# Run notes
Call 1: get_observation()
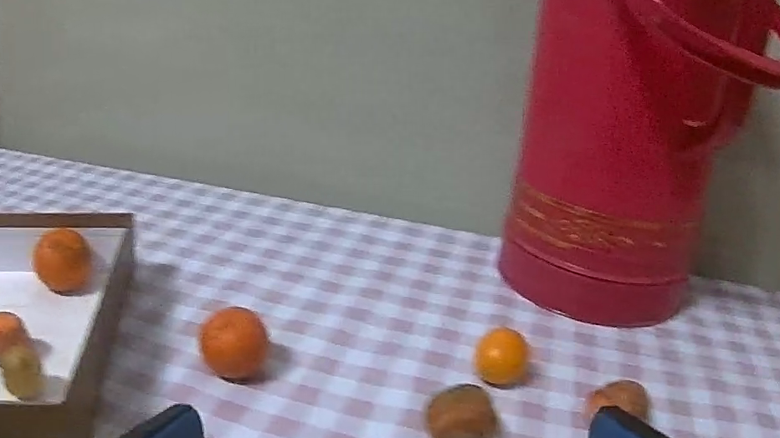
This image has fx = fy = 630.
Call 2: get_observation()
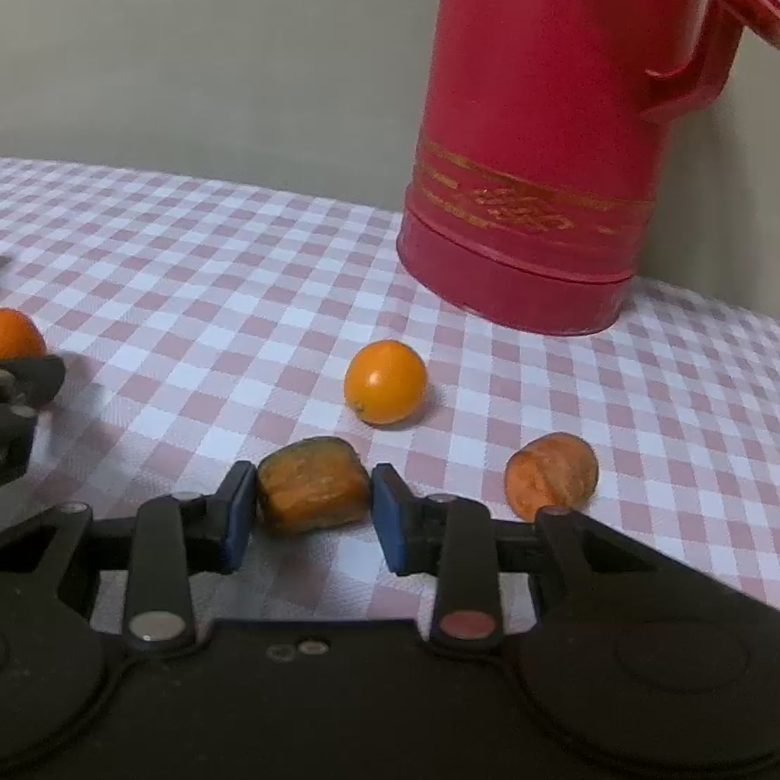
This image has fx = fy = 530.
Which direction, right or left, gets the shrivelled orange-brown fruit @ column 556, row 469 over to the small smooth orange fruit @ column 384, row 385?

left

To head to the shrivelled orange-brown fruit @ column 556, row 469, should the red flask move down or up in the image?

down

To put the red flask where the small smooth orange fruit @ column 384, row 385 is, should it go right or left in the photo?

left

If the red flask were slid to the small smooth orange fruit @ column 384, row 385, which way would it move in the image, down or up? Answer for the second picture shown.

down

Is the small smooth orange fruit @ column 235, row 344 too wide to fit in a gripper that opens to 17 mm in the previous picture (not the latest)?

yes

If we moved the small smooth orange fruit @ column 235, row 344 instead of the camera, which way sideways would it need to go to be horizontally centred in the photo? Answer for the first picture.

right

